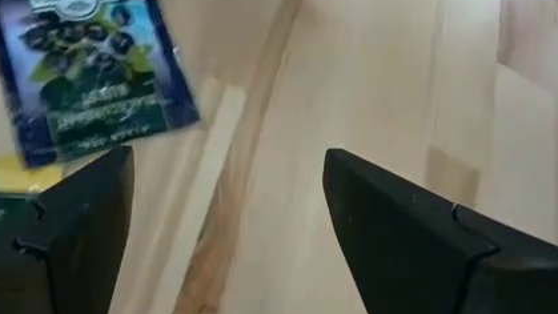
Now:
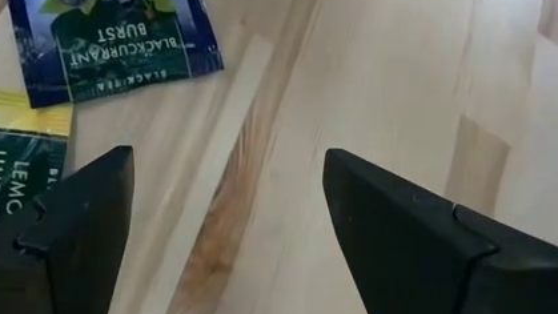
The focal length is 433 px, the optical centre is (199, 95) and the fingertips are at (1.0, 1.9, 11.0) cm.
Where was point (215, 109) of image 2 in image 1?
[195, 157]
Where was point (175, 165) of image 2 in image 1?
[160, 212]
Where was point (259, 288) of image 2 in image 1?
out of view
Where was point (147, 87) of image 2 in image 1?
[129, 142]
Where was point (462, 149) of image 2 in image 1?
[432, 178]
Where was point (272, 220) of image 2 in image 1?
[255, 258]
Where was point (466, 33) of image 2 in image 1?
[429, 65]
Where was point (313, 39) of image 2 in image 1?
[283, 85]
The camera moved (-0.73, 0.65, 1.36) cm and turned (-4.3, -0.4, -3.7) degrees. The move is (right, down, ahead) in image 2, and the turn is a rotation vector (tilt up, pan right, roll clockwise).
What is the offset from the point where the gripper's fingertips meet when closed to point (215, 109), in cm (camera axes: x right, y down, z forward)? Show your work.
Match in image 1: (195, 157)
Lens distortion: small
Without the rotation = (195, 157) rotated by (4.3, 0.4, 3.7) degrees = (195, 124)
Shift in x = 195 − 215 = -20 px
Pixels from centre = 195 − 199 = -4 px
Depth = (focal length × move right − pixels from centre × move ahead) ÷ shift = (433 × (-0.73) − (-4) × 1.36) ÷ (-20) = (-316.09 − (-5.44)) ÷ (-20) = -310.65 ÷ (-20) = 15.5 cm
Right of the camera = (x − centre x) × depth ÷ focal length = (215 − 199) × 15.5 ÷ 433 = 0.6 cm
Down from the camera = (y − centre y) × depth ÷ focal length = (109 − 95) × 15.5 ÷ 433 = 0.5 cm
Offset = (right, down, depth) − fingertips = (0.6, 0.5, 15.5) − (1.0, 1.9, 11.0) = (-0.4, -1.4, 4.5) cm
Between the fingers? no
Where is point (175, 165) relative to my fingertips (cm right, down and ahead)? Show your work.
Match in image 1: (160, 212)
Lens distortion: small
Without the rotation = (160, 212) rotated by (4.3, 0.4, 3.7) degrees = (157, 175)
Shift in x = 157 − 175 = -18 px
Pixels from centre = 157 − 199 = -42 px
Depth = (focal length × move right − pixels from centre × move ahead) ÷ shift = (433 × (-0.73) − (-42) × 1.36) ÷ (-18) = (-316.09 − (-57.12)) ÷ (-18) = -258.97 ÷ (-18) = 14.4 cm
Right of the camera = (x − centre x) × depth ÷ focal length = (175 − 199) × 14.4 ÷ 433 = -0.8 cm
Down from the camera = (y − centre y) × depth ÷ focal length = (165 − 95) × 14.4 ÷ 433 = 2.3 cm
Offset = (right, down, depth) − fingertips = (-0.8, 2.3, 14.4) − (1.0, 1.9, 11.0) = (-1.8, 0.4, 3.4) cm
Between the fingers? no
